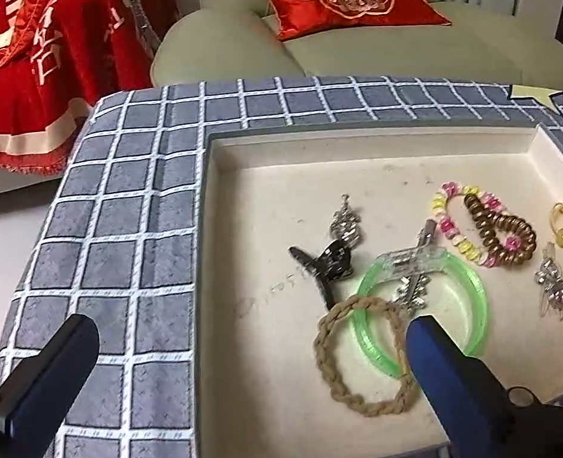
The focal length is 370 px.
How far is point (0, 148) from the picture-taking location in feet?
2.28

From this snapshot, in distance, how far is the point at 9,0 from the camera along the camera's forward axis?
85.3 cm

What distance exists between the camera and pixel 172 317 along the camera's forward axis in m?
0.20

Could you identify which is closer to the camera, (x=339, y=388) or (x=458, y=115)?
(x=339, y=388)

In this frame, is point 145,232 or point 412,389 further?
point 145,232

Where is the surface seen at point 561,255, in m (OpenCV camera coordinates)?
(0.204, 0.022, 0.212)

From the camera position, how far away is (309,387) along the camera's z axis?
169 millimetres

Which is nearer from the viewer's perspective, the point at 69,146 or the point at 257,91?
the point at 257,91

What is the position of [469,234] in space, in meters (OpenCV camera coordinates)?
(0.126, 0.005, 0.225)

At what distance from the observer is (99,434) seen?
0.498ft

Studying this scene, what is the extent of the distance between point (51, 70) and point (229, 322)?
0.70 meters

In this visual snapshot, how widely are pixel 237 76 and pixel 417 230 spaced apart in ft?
1.29

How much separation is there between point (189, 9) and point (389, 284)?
1511 mm

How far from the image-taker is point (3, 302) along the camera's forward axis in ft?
2.64

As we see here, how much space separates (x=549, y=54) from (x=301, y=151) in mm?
796

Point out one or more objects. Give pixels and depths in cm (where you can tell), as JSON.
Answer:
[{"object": "green bangle", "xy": [478, 303]}, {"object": "silver charm", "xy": [345, 219], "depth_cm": 22.7}, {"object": "braided brown bracelet", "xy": [362, 362]}, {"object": "cream tray", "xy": [224, 455], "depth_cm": 14.7}]

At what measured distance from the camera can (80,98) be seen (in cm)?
68.0

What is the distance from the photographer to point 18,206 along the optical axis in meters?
1.00
